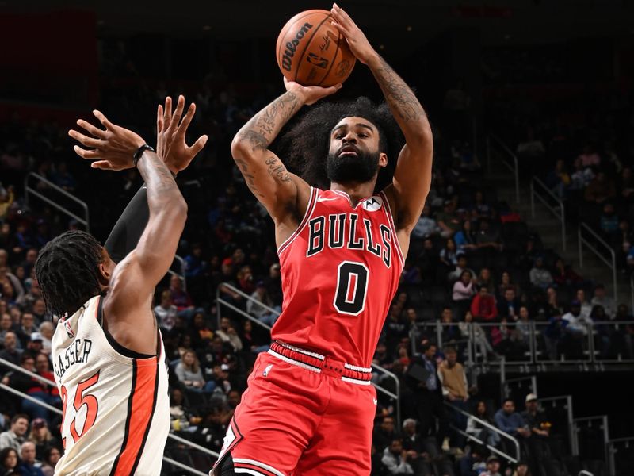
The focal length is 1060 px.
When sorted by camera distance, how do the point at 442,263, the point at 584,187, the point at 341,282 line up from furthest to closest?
the point at 584,187, the point at 442,263, the point at 341,282

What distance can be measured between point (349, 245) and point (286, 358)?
0.58 meters

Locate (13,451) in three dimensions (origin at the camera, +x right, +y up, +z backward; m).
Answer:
(-2.50, -1.76, -8.77)

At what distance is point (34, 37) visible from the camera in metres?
19.3

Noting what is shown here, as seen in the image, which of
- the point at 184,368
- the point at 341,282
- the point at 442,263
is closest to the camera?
the point at 341,282

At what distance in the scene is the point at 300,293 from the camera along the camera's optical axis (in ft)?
15.3

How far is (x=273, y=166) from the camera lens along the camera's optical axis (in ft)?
16.0

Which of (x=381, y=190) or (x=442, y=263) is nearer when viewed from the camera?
(x=381, y=190)

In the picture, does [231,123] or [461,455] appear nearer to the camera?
[461,455]

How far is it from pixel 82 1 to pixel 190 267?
6.55 metres

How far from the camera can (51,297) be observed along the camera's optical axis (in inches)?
144

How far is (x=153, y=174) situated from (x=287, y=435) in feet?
4.41

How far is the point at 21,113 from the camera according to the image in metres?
18.7

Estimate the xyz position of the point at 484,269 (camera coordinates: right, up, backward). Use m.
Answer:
(2.48, -0.46, -15.77)

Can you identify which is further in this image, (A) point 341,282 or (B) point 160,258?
(A) point 341,282

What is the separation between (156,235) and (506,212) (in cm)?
1556

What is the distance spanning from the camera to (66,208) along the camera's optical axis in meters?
15.9

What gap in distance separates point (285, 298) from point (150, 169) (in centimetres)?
119

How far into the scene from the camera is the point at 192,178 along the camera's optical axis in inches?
697

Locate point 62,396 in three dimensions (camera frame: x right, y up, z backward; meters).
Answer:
(-0.93, -0.58, -3.87)

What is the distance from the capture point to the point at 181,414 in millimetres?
11055

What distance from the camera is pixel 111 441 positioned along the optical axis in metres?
3.59

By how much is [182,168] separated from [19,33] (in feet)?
53.0
